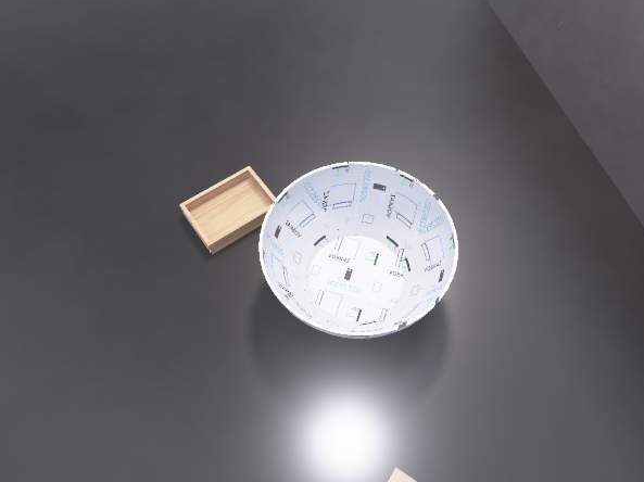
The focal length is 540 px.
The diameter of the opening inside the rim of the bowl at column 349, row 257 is 0.169 meters.
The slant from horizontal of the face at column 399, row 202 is 64 degrees.
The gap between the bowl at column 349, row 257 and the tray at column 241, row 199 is 0.045 meters.
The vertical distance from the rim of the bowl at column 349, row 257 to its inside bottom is 0.073 meters.
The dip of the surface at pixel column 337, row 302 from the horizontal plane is 0 degrees.
